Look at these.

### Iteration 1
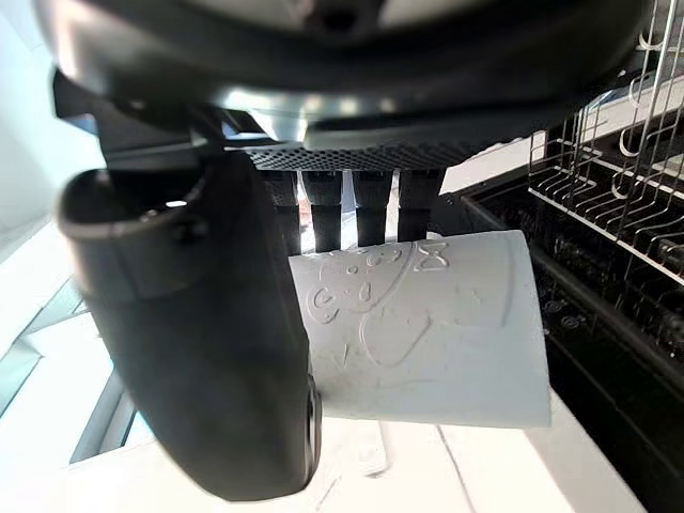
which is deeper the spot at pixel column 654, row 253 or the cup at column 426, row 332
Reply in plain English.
Of the spot at pixel column 654, row 253 and the cup at column 426, row 332, the one with the larger depth is the spot at pixel column 654, row 253.

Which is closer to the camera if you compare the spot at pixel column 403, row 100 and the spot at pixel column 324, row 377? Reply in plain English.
The spot at pixel column 403, row 100 and the spot at pixel column 324, row 377 differ in depth, and the closer of them is the spot at pixel column 403, row 100.


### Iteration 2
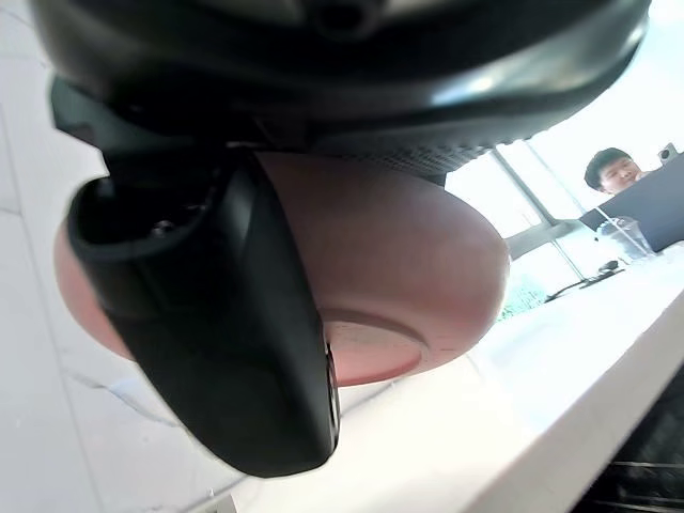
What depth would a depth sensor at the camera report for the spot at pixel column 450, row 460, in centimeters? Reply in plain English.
The spot at pixel column 450, row 460 appears at a camera distance of 19.0 cm.

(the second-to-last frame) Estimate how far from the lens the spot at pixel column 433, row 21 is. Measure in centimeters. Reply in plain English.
The spot at pixel column 433, row 21 is at a depth of 3.8 cm.

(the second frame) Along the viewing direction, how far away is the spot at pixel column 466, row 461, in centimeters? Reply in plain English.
The spot at pixel column 466, row 461 is at a depth of 17.9 cm.

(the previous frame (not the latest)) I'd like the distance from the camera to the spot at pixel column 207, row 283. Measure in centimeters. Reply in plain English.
The spot at pixel column 207, row 283 lies at roughly 4.6 cm from the camera.

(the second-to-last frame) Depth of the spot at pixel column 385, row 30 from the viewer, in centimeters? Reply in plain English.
The photo places the spot at pixel column 385, row 30 at a depth of 3.8 cm.

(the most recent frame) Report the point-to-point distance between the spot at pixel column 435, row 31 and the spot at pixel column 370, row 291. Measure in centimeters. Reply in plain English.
The distance from the spot at pixel column 435, row 31 to the spot at pixel column 370, row 291 is 5.1 cm.

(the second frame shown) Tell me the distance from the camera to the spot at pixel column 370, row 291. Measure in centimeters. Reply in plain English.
The depth at the spot at pixel column 370, row 291 is 7.7 cm.

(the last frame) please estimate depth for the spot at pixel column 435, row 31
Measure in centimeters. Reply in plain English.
The spot at pixel column 435, row 31 appears at a camera distance of 4.3 cm.

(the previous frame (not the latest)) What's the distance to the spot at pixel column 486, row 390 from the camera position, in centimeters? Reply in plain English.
The spot at pixel column 486, row 390 has a depth from the camera of 9.4 cm.

